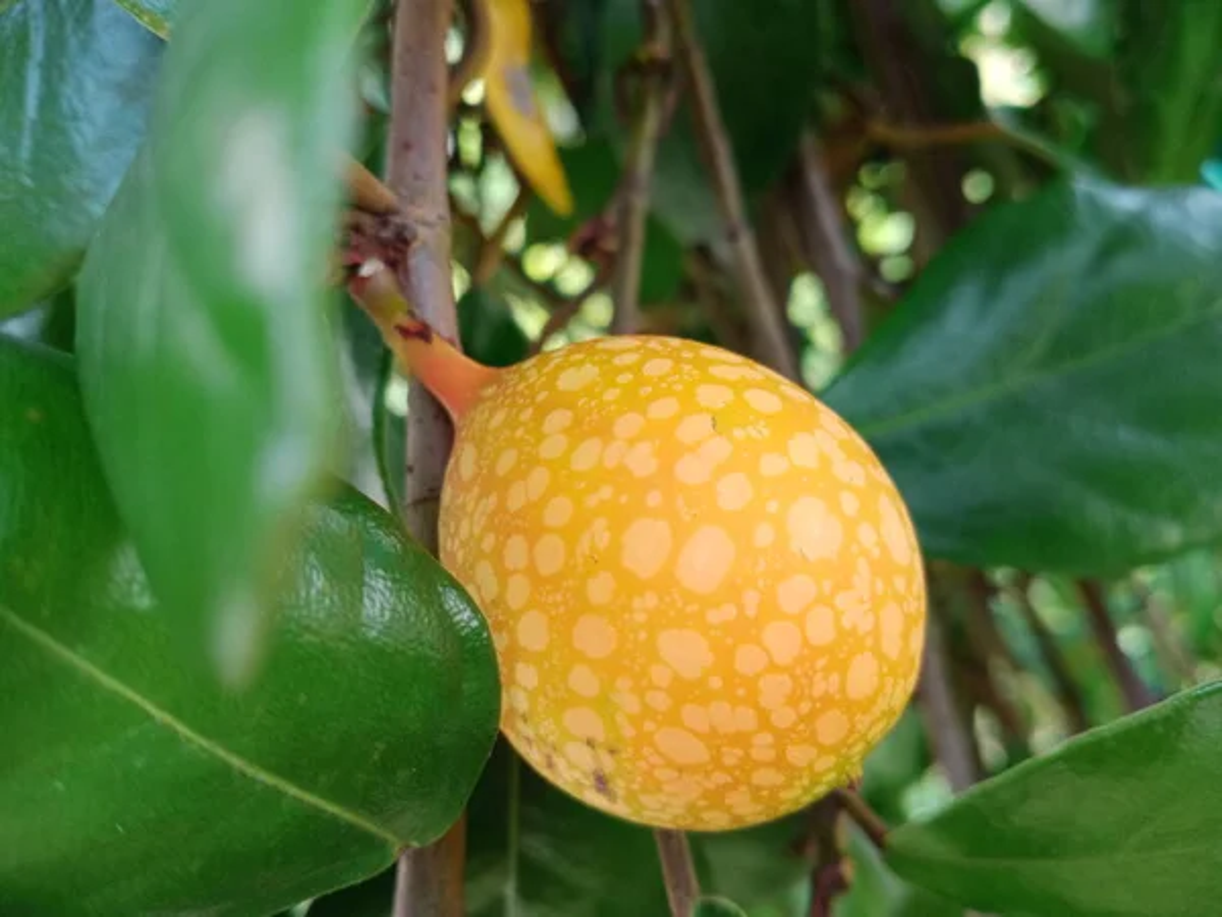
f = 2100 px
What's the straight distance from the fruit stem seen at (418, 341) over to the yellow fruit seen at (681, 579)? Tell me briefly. About 4.2 centimeters, straight-line.
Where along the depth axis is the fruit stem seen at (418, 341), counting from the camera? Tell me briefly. Somewhere near 21.8 centimeters.
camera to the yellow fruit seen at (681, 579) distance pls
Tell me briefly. Estimated at 19.6 centimeters.
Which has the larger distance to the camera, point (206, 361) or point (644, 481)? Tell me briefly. It's point (644, 481).
